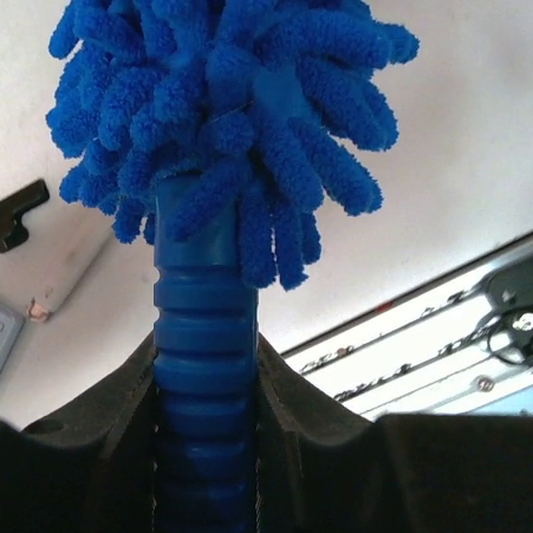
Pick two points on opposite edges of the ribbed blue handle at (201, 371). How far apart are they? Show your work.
Actual size ≈ 2.4 cm
Edge pixels: (155, 371), (255, 372)
Size in the image = √((255 − 155)² + (372 − 371)²) = 100 px
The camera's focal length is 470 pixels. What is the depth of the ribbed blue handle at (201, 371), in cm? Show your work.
Distance = focal length × actual size ÷ size in the image = 470 × 2.4 ÷ 100 = 11.3 cm
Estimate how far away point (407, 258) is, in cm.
33.8
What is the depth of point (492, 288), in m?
0.319
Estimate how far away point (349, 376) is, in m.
0.349
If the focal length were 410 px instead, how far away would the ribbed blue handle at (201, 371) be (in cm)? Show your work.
Distance = focal length × actual size ÷ size in the image = 410 × 2.4 ÷ 100 = 9.8 cm
